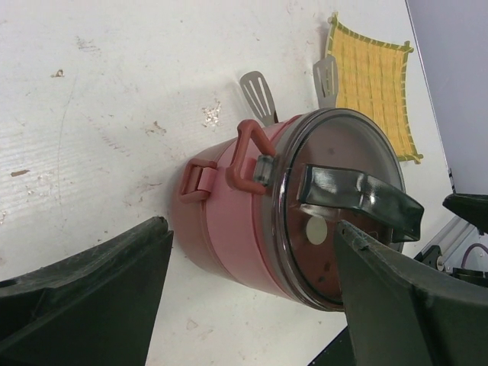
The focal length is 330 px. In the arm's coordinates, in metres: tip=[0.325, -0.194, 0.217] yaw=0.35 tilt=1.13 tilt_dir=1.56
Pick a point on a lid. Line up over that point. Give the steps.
Lid: pixel (335, 183)
Going straight down, the gripper lands at: (126, 225)
Error right in the image ≈ 0.066 m
Error up in the image ≈ 0.026 m
Image right, in the arm's axes = (cos(yaw), sin(yaw)) = (cos(0.35), sin(0.35)) = (0.939, 0.343)
Image up, in the arm's axes = (-sin(yaw), cos(yaw)) = (-0.343, 0.939)
Move = error right · image right + error up · image up = 0.066 · (0.939, 0.343) + 0.026 · (-0.343, 0.939) = (0.053, 0.047) m
New position = tip + move = (0.325, -0.194) + (0.053, 0.047) = (0.378, -0.147) m
Distance to move = √(0.053² + 0.047²) = 0.071 m
Lined up before the move (within 0.02 m)? 0.071 ≥ 0.02, so no
